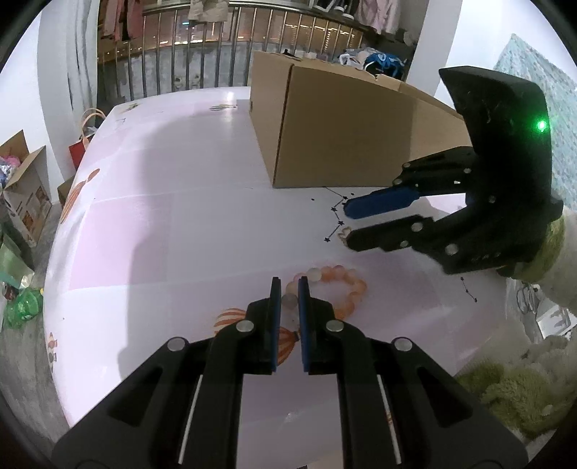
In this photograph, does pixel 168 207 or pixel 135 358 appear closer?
pixel 135 358

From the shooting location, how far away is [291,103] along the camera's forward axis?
0.143m

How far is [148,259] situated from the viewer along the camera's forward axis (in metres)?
0.135

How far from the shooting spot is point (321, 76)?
129 millimetres

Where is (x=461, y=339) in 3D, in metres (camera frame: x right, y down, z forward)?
(0.141, 0.090, 0.124)

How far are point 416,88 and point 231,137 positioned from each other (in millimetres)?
351

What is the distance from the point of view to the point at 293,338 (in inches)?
4.66

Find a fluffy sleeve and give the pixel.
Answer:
(534, 361)

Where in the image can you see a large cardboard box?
[343,137]

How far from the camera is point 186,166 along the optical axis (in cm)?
21.3

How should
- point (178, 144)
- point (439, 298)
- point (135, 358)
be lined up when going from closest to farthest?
point (135, 358), point (439, 298), point (178, 144)

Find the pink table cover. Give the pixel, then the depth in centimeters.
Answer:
(162,235), 15.2 centimeters

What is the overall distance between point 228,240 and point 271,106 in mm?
128

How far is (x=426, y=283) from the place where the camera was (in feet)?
0.518

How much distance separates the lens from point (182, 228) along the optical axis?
0.159m

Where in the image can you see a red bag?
(81, 144)

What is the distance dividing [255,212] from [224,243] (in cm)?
4.0

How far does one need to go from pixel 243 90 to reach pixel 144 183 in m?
0.391

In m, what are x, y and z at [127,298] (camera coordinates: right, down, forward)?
(-0.108, 0.046, 0.113)

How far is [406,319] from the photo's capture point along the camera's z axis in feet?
0.441

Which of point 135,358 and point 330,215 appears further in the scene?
point 330,215
